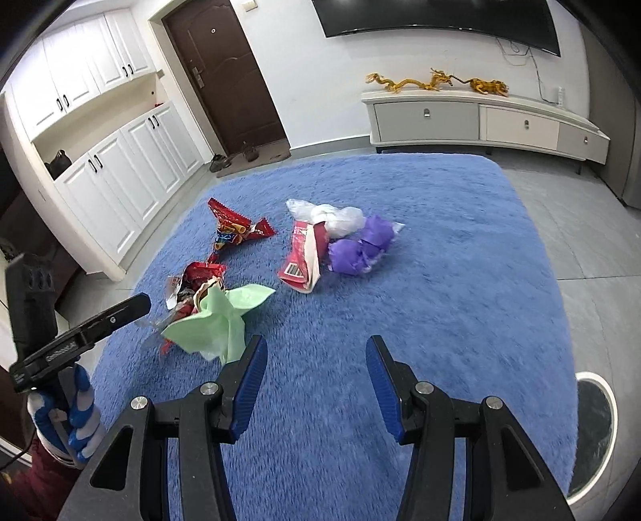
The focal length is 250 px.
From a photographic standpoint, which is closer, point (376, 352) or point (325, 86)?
point (376, 352)

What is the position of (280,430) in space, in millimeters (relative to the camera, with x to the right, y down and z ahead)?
(-27, 112, 155)

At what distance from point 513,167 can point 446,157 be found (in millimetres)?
1269

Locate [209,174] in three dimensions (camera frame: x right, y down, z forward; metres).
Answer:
(-1.076, -1.044, 2.145)

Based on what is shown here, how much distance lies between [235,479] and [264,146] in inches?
99.20

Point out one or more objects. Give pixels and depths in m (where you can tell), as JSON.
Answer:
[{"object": "white TV cabinet", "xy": [481, 120], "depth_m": 0.898}, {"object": "white plastic bag", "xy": [337, 217], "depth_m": 0.238}, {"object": "brown door", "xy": [228, 76], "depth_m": 1.586}, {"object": "green paper", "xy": [216, 321], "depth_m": 0.183}, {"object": "purple wad", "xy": [361, 249], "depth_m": 0.209}, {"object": "white-rimmed trash bin", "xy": [593, 433]}]

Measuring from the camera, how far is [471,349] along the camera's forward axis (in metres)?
0.15

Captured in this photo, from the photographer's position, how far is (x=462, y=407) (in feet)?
0.21

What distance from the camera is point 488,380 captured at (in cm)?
13.1

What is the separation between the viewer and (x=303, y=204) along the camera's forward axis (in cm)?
26.2

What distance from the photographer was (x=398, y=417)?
0.216 ft

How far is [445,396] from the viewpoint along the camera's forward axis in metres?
0.07

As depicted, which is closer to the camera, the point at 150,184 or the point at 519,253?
the point at 519,253

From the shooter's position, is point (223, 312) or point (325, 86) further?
point (325, 86)

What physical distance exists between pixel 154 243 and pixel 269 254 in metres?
1.78

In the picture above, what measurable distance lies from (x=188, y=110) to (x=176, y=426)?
2.59 meters

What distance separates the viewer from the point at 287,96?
1280mm

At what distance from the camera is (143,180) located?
1.51 metres
